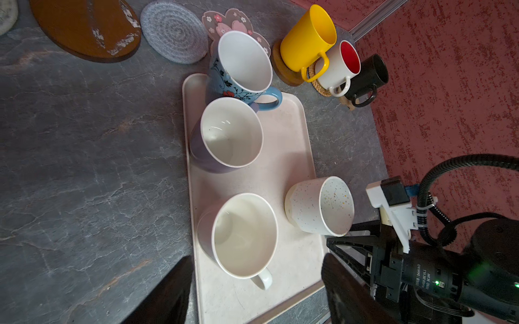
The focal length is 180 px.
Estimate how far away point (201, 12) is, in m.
0.35
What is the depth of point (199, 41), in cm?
32.5
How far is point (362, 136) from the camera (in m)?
0.58
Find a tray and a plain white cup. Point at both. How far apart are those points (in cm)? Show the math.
Tray: at (233, 300), depth ≈ 27.2 cm
Plain white cup: at (319, 211), depth ≈ 28.5 cm
Difference across the image ≈ 18.1 cm
Depth difference = 28.5 − 27.2 = 1.3 cm
Straight-line distance = √(difference across the image² + depth difference²) = √(18.1² + 1.3²) = 18.1 cm
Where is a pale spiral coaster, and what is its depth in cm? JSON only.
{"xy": [173, 30], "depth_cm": 30.3}
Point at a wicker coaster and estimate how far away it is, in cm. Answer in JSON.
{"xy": [321, 90], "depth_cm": 49.9}
